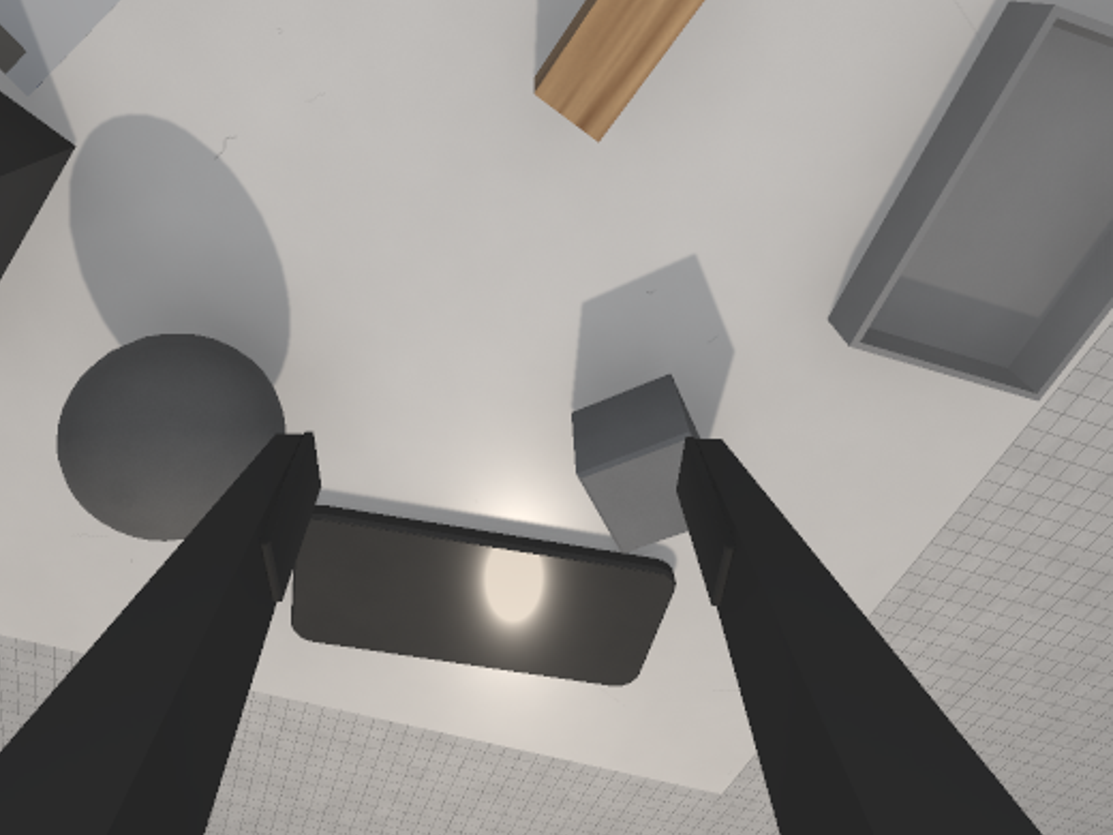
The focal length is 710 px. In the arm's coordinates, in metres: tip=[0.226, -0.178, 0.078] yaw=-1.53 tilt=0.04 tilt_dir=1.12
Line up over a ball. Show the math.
Ball: pixel (163, 431)
Going straight down, the gripper lands at: (515, 255)
Gap right in the picture ≈ -0.097 m
Gap up in the picture ≈ -0.033 m
Picture right, in the arm's axes = (cos(yaw), sin(yaw)) = (cos(-1.53), sin(-1.53)) = (0.041, -0.999)
Picture up, in the arm's axes = (-sin(yaw), cos(yaw)) = (0.999, 0.041)
Move = gap right × picture right + gap up × picture up = -0.097 × (0.041, -0.999) + (-0.033) × (0.999, 0.041) = (-0.037, 0.096) m
Target = tip + move = (0.226, -0.178) + (-0.037, 0.096) = (0.189, -0.082) m
Distance to move = √((-0.037)² + 0.096²) = 0.103 m
Lined up before moving (within 0.02 m)? 0.103 ≥ 0.02, so no
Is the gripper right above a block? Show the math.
Block: pixel (634, 461)
Going straight down, the gripper lands at: (515, 255)
Gap right in the picture ≈ 0.040 m
Gap up in the picture ≈ -0.054 m
Picture right, in the arm's axes = (cos(yaw), sin(yaw)) = (cos(-1.53), sin(-1.53)) = (0.041, -0.999)
Picture up, in the arm's axes = (-sin(yaw), cos(yaw)) = (0.999, 0.041)
Move = gap right × picture right + gap up × picture up = 0.040 × (0.041, -0.999) + (-0.054) × (0.999, 0.041) = (-0.052, -0.042) m
Target = tip + move = (0.226, -0.178) + (-0.052, -0.042) = (0.174, -0.220) m
Distance to move = √((-0.052)² + (-0.042)²) = 0.067 m
Lined up (within 0.02 m)? 0.067 ≥ 0.02, so no
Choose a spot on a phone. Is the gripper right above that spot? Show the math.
Phone: pixel (476, 596)
Going straight down, the gripper lands at: (515, 255)
Gap right in the picture ≈ -0.014 m
Gap up in the picture ≈ -0.150 m
Picture right, in the arm's axes = (cos(yaw), sin(yaw)) = (cos(-1.53), sin(-1.53)) = (0.041, -0.999)
Picture up, in the arm's axes = (-sin(yaw), cos(yaw)) = (0.999, 0.041)
Move = gap right × picture right + gap up × picture up = -0.014 × (0.041, -0.999) + (-0.150) × (0.999, 0.041) = (-0.150, 0.008) m
Target = tip + move = (0.226, -0.178) + (-0.150, 0.008) = (0.076, -0.170) m
Distance to move = √((-0.150)² + 0.008²) = 0.150 m
Lined up (within 0.02 m)? 0.150 ≥ 0.02, so no
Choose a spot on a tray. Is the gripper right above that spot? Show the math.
Tray: pixel (1004, 217)
Going straight down, the gripper lands at: (515, 255)
Gap right in the picture ≈ 0.151 m
Gap up in the picture ≈ 0.018 m
Picture right, in the arm's axes = (cos(yaw), sin(yaw)) = (cos(-1.53), sin(-1.53)) = (0.041, -0.999)
Picture up, in the arm's axes = (-sin(yaw), cos(yaw)) = (0.999, 0.041)
Move = gap right × picture right + gap up × picture up = 0.151 × (0.041, -0.999) + 0.018 × (0.999, 0.041) = (0.024, -0.150) m
Target = tip + move = (0.226, -0.178) + (0.024, -0.150) = (0.250, -0.328) m
Distance to move = √(0.024² + (-0.150)²) = 0.152 m
Lined up (within 0.02 m)? 0.152 ≥ 0.02, so no
